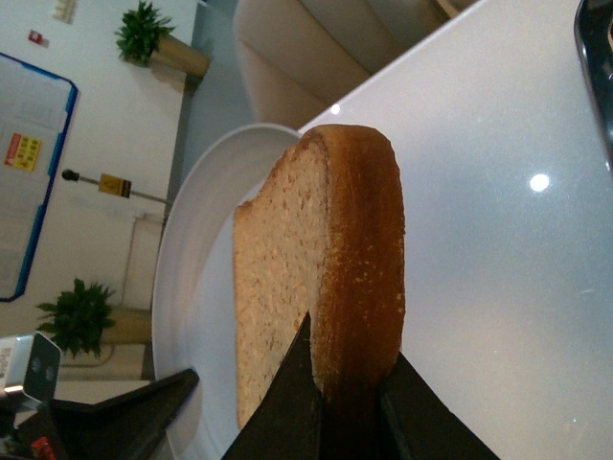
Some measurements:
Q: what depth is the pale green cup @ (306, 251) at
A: I can't answer that: there isn't a pale green cup in the photo.
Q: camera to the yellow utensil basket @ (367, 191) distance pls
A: I'd need a view that shows the yellow utensil basket, and this one doesn't.
